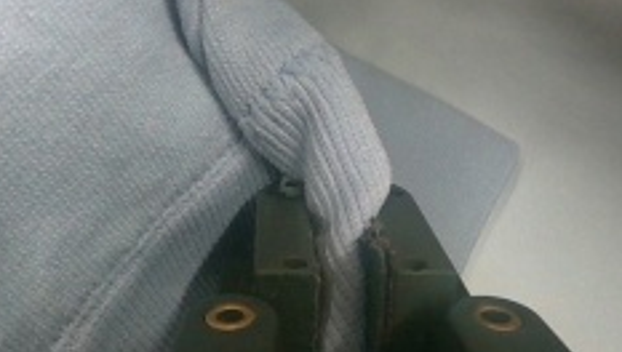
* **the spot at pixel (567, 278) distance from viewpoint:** 150mm
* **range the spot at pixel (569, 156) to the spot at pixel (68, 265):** 134mm
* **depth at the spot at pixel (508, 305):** 75mm
